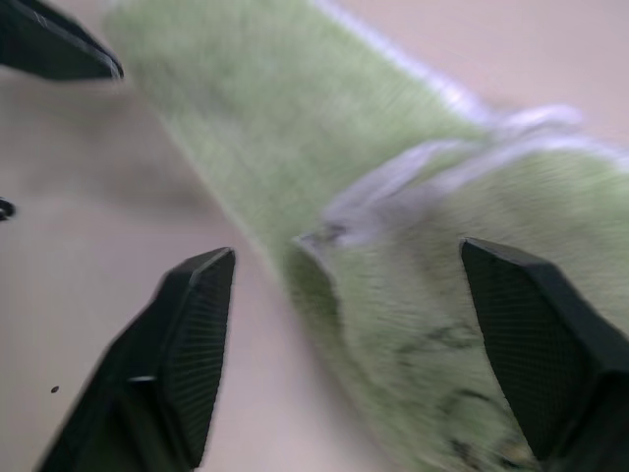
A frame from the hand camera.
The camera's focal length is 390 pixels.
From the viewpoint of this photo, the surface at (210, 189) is 6.7 in away.
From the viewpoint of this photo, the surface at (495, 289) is 3.4 in away.
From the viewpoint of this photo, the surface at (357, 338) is 4.9 in away.
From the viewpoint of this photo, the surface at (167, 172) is 7.0 in away.
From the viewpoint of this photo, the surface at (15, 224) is 6.8 in away.
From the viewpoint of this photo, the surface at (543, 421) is 2.7 in away.
